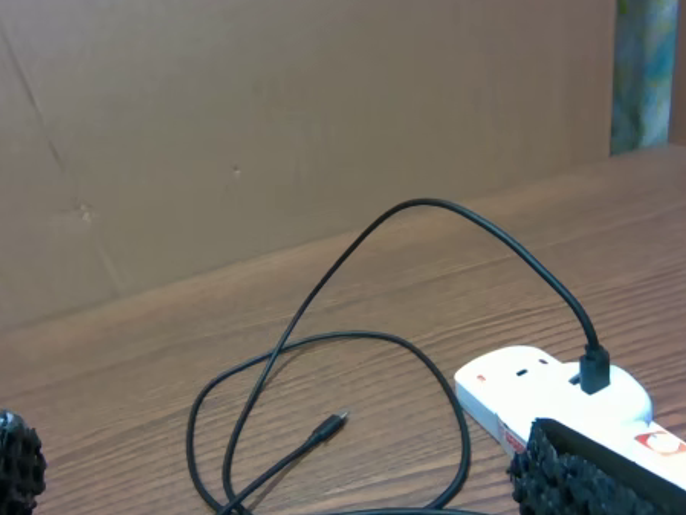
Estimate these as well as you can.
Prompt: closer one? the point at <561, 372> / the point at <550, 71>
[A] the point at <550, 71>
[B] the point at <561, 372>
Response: B

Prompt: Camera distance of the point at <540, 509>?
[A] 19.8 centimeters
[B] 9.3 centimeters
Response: B

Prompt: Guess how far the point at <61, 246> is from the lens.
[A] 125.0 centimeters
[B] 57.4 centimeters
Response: B

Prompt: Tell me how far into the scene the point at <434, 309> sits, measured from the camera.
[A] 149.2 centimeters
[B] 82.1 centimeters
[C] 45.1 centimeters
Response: C

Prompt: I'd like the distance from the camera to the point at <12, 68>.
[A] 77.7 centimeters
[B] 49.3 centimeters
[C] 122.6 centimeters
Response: B

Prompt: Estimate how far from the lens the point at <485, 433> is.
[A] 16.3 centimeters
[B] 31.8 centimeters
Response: B

